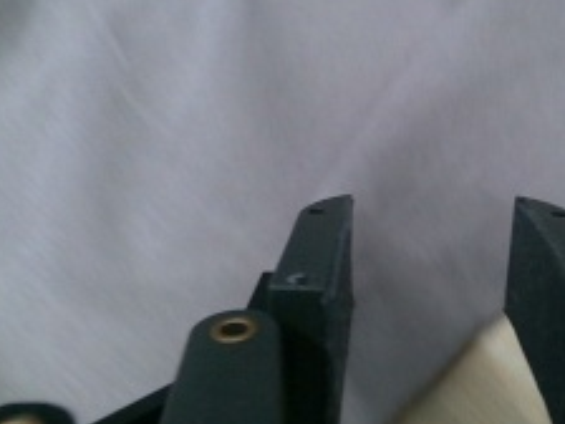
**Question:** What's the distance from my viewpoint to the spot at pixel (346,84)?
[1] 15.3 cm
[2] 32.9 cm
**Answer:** [1] 15.3 cm

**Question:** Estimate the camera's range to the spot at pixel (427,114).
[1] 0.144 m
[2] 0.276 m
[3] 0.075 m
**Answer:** [1] 0.144 m

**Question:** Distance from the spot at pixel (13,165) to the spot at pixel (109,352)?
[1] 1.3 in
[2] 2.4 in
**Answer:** [2] 2.4 in

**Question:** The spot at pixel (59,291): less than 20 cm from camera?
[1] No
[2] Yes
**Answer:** [2] Yes

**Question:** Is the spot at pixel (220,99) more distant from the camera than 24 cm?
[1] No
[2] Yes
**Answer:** [1] No

